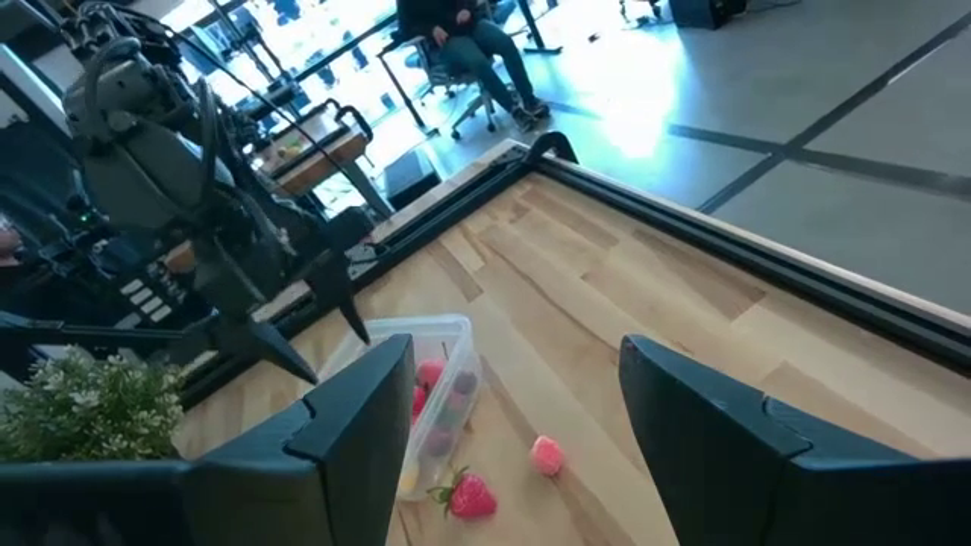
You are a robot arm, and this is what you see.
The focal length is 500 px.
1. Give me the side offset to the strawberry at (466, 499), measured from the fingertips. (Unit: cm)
2.3cm left
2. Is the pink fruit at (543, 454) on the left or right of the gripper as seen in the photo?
Right
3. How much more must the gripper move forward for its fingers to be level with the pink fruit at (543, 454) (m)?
0.200m
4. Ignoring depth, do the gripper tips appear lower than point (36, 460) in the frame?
No
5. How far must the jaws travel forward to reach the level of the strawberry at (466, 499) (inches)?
7.4in
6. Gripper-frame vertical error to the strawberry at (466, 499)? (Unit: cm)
22.9cm down
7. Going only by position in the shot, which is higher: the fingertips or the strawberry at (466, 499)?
The fingertips
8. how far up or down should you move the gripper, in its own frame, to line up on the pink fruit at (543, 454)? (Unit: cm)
19.7cm down
